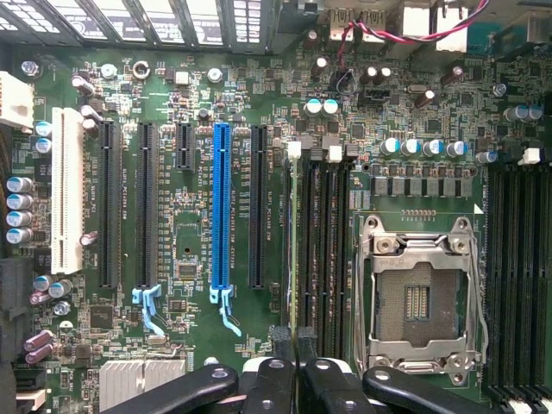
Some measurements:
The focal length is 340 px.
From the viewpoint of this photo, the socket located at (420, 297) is 20 centimetres away.
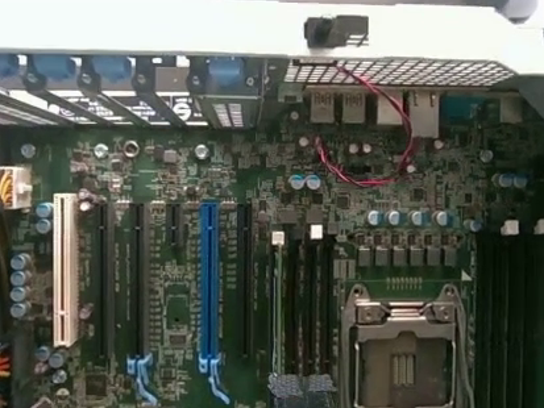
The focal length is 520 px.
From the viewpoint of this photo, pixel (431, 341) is 31 centimetres away.
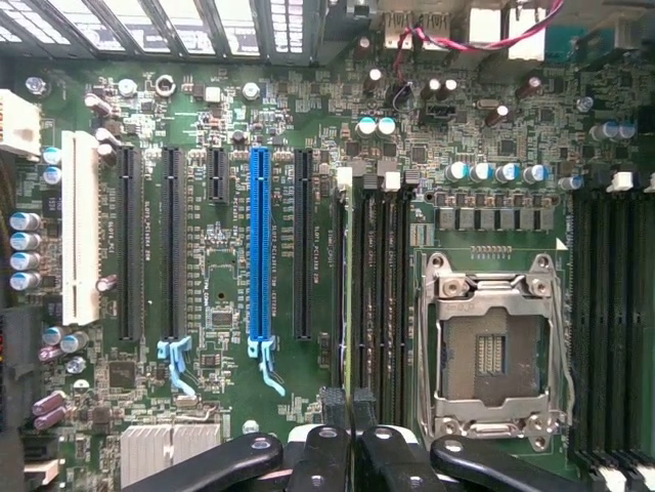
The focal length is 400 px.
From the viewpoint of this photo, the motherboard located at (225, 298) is 20 centimetres away.
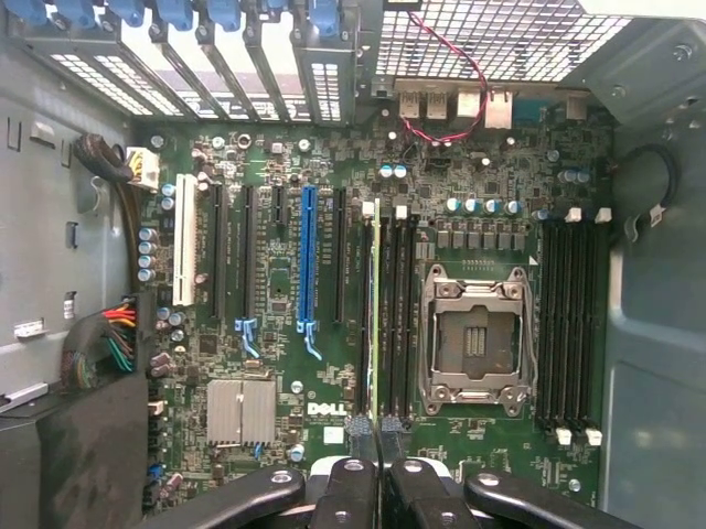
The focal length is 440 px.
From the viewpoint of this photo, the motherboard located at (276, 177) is 30 centimetres away.
